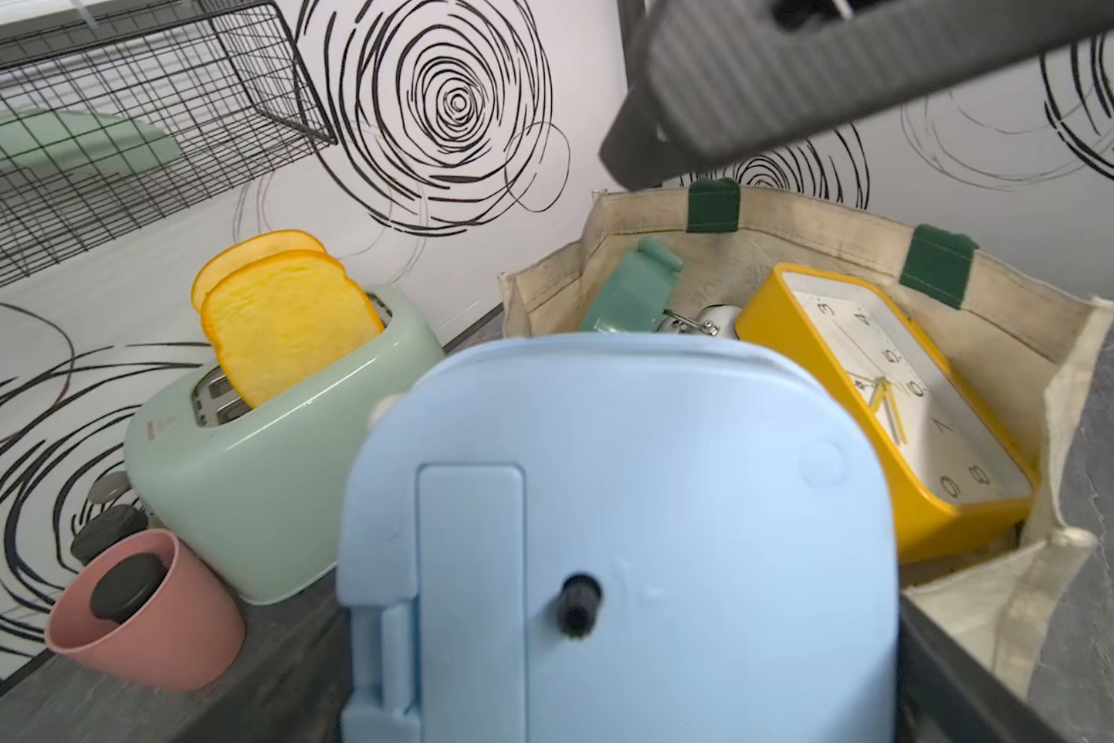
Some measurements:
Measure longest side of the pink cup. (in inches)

4.6 inches

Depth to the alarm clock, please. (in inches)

9.7 inches

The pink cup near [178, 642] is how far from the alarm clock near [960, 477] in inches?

20.0 inches

